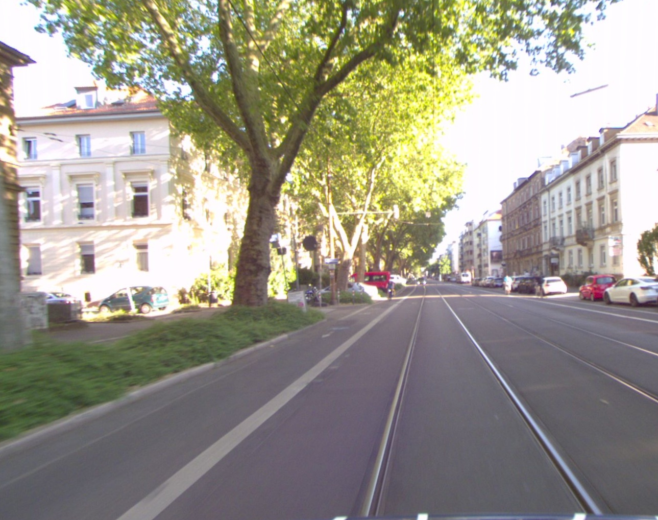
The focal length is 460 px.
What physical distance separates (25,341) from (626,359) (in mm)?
9757

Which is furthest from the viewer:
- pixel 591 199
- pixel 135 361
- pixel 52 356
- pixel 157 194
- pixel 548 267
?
pixel 548 267

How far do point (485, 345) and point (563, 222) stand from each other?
1727 inches

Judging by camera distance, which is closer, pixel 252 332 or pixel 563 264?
pixel 252 332

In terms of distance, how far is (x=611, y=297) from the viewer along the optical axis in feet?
70.4

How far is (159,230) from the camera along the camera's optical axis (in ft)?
108

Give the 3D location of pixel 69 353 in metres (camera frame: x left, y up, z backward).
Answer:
(3.64, -1.39, -7.68)

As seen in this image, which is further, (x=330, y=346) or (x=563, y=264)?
(x=563, y=264)

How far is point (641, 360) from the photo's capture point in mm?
7640

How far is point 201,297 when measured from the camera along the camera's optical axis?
106 ft

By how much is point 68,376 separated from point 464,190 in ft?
150

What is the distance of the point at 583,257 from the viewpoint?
4197 cm

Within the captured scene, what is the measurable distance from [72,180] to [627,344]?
3467 centimetres

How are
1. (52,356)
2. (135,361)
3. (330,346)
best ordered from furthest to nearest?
1. (330,346)
2. (135,361)
3. (52,356)

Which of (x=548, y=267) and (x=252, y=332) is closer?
(x=252, y=332)

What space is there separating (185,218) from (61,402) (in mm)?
29490

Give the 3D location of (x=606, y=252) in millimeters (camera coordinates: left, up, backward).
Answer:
(-24117, 729, -36285)

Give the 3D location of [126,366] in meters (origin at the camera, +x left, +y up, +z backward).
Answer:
(2.94, -1.64, -7.79)

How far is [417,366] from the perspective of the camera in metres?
8.48

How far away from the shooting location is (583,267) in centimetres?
4193

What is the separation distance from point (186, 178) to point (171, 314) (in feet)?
35.5

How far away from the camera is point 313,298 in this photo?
29528 millimetres

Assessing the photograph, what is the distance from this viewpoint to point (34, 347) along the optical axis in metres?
7.47
